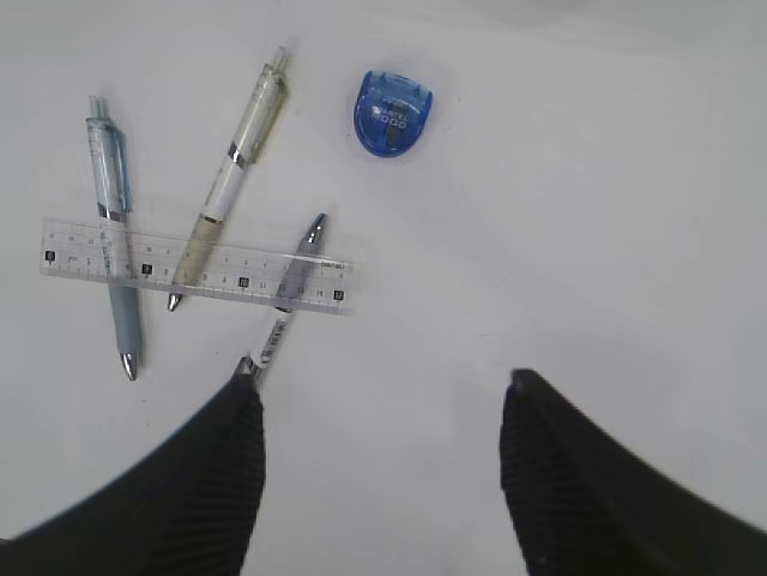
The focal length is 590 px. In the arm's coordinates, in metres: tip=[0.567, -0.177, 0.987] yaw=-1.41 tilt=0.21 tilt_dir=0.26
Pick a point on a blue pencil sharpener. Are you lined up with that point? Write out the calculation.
Blue pencil sharpener: at (392, 114)
Going straight down, the gripper lands at: (380, 232)
Offset right in the image ~ 0.006 m
Offset up in the image ~ 0.061 m
Image right, in the arm's axes = (cos(yaw), sin(yaw)) = (cos(-1.41), sin(-1.41)) = (0.160, -0.987)
Image up, in the arm's axes = (-sin(yaw), cos(yaw)) = (0.987, 0.160)
Move = offset right * image right + offset up * image up = 0.006 * (0.160, -0.987) + 0.061 * (0.987, 0.160) = (0.061, 0.004) m
Goal = tip + move = (0.567, -0.177) + (0.061, 0.004) = (0.628, -0.173) m
Length of the move = sqrt(0.061**2 + 0.004**2) = 0.061 m
Lined up (within 0.02 m)? 0.061 >= 0.02, so no
